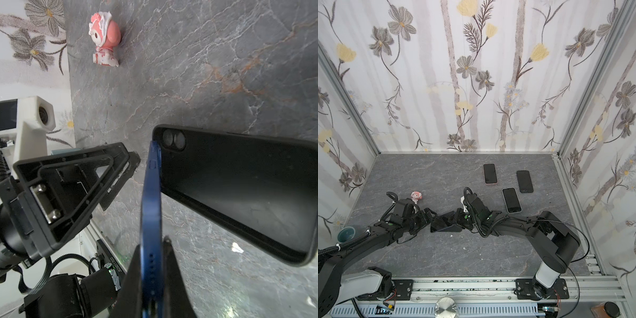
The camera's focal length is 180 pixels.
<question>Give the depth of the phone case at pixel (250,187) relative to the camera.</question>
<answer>Roughly 13.7 cm.</answer>
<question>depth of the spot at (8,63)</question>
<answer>I'd estimate 44.2 cm.</answer>
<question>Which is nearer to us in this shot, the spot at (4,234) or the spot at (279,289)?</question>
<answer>Closer: the spot at (279,289)</answer>
